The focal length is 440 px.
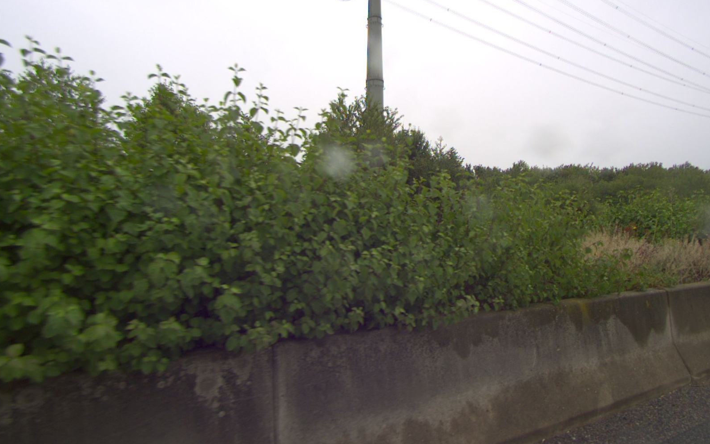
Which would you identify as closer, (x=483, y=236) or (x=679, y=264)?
(x=483, y=236)

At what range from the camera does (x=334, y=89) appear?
2.42 meters

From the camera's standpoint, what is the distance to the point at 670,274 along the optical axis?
18.1 feet

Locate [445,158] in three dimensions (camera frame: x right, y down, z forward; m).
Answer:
(6.45, -4.35, 31.13)

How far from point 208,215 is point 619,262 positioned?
4.10 metres

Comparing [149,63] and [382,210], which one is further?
[382,210]

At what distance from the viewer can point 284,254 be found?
2.46 meters

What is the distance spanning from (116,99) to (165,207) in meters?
0.54

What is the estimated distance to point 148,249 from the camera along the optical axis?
6.57 ft

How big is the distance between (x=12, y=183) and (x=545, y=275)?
11.6ft

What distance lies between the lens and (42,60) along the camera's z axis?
1931 mm

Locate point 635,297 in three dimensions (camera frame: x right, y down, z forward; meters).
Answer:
(2.60, 0.67, 4.10)

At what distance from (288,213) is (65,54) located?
4.12 ft

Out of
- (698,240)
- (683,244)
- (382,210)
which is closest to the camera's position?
(382,210)

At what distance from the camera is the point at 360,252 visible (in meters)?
2.81

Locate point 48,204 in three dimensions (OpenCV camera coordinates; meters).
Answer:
(-1.21, -0.07, 1.72)

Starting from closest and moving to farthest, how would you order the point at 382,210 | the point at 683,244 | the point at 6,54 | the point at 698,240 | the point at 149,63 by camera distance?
the point at 6,54, the point at 149,63, the point at 382,210, the point at 698,240, the point at 683,244

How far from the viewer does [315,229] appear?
259 cm

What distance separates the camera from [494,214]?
129 inches

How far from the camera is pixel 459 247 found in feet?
10.8

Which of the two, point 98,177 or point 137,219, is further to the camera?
point 98,177

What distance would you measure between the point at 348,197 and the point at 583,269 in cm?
199

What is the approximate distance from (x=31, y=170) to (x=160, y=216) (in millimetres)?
592
